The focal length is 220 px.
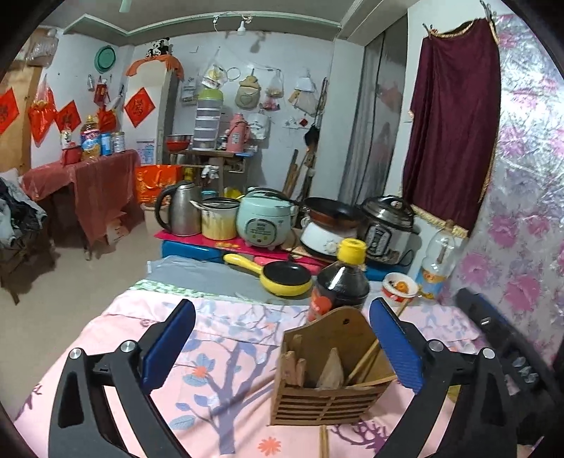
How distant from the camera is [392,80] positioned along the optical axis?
164.0 cm

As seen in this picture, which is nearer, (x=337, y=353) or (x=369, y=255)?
(x=337, y=353)

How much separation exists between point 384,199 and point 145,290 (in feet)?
3.093

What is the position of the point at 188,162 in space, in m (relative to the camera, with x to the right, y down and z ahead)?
(-0.953, -0.781, 1.929)

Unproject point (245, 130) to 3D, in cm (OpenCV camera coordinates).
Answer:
(-33.9, -99.0, 175.6)

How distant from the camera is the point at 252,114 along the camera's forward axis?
1928mm

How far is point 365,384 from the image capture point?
0.217 meters

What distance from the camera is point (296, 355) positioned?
25.9cm

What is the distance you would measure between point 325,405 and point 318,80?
8.100 feet

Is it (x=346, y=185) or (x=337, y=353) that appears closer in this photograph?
(x=337, y=353)

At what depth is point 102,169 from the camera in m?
1.096

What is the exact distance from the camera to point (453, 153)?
0.606 metres

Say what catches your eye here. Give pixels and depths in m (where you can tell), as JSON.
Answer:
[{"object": "yellow pan", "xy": [282, 277], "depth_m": 0.619}, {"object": "wooden slatted utensil holder", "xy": [331, 384], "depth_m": 0.215}, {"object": "dark sauce bottle", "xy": [340, 282], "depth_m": 0.258}, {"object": "loose chopstick", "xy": [323, 442]}]

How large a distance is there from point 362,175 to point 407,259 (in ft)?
4.686

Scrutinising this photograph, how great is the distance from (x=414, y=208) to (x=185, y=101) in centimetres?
235.9

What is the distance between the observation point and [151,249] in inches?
60.41

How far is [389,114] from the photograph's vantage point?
1.820m

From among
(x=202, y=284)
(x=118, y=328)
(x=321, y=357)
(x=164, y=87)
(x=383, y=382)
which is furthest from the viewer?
(x=164, y=87)
